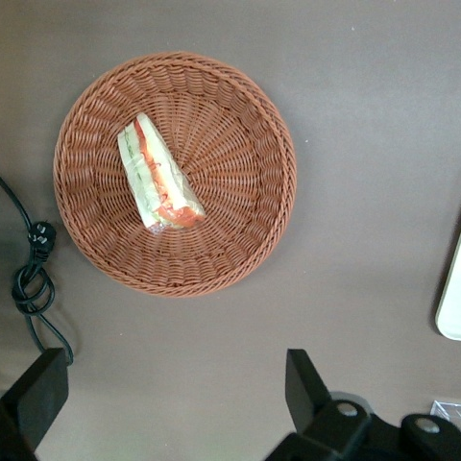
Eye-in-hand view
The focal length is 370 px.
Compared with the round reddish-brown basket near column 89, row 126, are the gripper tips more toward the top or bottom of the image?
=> bottom
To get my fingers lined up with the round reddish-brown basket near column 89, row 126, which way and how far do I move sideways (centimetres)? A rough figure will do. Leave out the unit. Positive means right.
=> -13
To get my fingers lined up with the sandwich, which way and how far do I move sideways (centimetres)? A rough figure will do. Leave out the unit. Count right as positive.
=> -4
